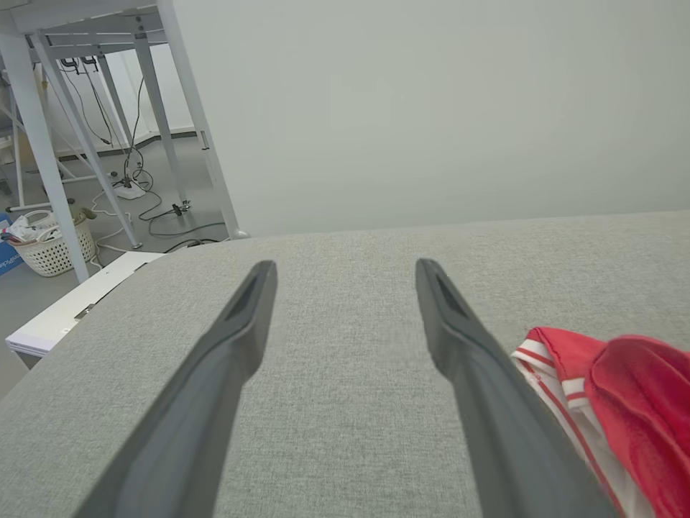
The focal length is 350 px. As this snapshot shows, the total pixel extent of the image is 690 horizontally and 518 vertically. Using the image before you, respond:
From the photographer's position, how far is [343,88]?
1.849 ft

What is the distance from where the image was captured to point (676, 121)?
1.704 ft

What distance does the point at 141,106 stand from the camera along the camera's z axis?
2.546 metres

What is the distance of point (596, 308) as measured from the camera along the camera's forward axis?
27.5 centimetres

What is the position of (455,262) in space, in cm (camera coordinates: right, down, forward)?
(10.9, 0.3, 34.9)

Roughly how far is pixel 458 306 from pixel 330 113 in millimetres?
568

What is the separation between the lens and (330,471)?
0.201 metres

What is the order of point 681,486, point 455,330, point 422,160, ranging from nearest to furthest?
point 455,330, point 681,486, point 422,160

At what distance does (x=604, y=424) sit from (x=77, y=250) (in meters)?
1.243

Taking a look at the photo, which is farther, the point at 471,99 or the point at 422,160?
the point at 422,160

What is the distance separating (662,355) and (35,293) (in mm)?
1618

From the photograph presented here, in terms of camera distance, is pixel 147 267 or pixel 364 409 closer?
pixel 364 409

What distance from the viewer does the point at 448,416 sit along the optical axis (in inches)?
8.57

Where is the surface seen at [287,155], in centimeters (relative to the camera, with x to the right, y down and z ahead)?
(-10.5, -19.5, 64.4)

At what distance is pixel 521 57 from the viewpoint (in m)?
0.504

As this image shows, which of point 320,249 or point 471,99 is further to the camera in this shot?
point 471,99

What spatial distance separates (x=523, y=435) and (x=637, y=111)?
26.27 inches

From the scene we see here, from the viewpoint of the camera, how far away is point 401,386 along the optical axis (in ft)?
0.784

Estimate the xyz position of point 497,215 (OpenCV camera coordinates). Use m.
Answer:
(0.279, -0.081, 0.645)

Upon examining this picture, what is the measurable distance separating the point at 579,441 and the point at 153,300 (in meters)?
0.388

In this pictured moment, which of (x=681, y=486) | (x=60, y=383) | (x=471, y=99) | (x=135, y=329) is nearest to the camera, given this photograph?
(x=681, y=486)

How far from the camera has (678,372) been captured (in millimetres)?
170

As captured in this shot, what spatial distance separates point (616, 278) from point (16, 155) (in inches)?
106.94
